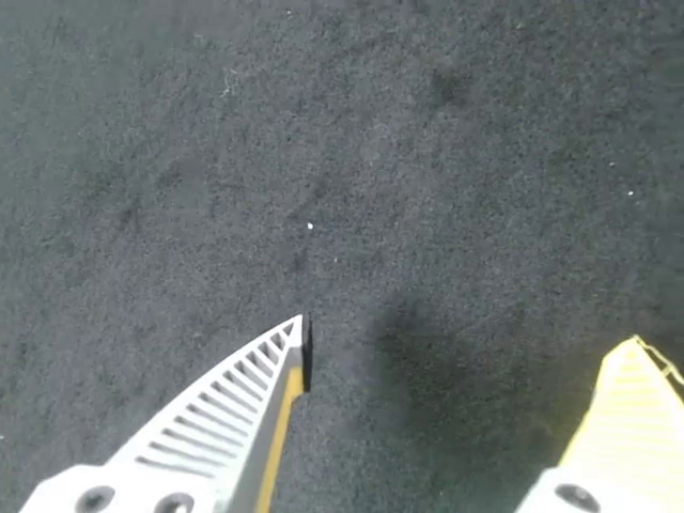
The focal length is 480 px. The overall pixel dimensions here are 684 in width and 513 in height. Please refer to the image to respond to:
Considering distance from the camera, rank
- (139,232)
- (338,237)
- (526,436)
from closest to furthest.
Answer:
(526,436), (338,237), (139,232)

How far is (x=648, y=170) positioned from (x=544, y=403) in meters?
0.070

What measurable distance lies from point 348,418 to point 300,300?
0.039 m

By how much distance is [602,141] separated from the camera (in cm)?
13.8

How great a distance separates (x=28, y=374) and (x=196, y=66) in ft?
0.433

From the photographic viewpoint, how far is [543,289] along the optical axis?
136 mm

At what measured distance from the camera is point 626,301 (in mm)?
130

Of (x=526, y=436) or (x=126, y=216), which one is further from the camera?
(x=126, y=216)

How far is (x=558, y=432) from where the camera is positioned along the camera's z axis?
0.129 m

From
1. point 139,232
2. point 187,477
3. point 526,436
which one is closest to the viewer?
point 187,477

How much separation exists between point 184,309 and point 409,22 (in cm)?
12.3

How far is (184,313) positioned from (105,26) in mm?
128

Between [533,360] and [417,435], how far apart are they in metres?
0.039

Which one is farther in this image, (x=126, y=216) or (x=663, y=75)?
(x=126, y=216)

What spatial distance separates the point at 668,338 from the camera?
0.125 metres

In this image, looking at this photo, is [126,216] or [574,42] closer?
[574,42]

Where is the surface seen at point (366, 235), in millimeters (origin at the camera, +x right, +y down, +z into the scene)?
(11, -5, 154)

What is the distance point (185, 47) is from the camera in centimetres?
18.8

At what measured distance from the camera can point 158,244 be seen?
0.578 feet

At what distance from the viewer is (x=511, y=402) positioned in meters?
0.134

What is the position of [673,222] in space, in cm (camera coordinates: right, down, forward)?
(9.1, -0.7, 13.0)

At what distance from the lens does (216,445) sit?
8.6cm

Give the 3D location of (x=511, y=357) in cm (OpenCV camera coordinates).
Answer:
(5.0, 3.0, 13.5)
